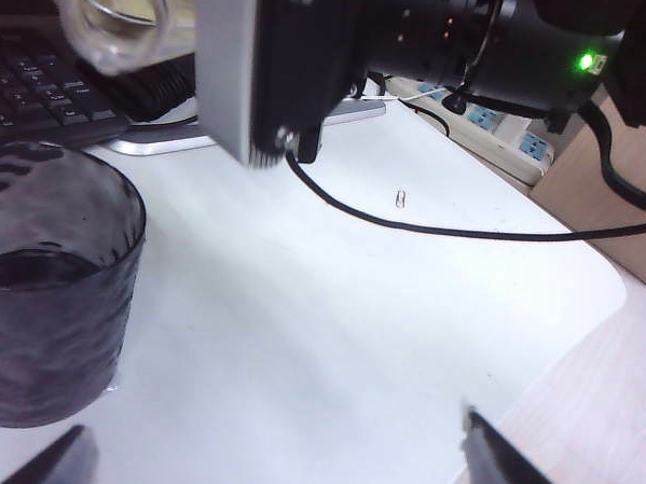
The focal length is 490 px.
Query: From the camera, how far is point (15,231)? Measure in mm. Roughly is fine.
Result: Around 212 mm.
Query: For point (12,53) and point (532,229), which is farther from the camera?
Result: Point (532,229).
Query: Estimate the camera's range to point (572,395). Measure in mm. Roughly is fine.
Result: Around 343 mm.
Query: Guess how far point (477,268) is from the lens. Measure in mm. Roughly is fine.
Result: Around 405 mm.
